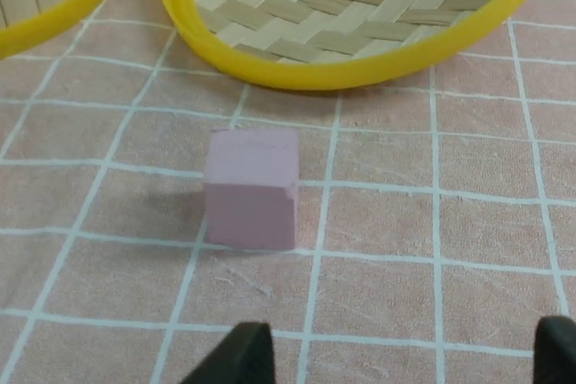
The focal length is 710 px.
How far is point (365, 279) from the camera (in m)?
0.278
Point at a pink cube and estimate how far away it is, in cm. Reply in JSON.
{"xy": [252, 160], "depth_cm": 27.2}
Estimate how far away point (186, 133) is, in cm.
33.6
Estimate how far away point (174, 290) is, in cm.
26.9
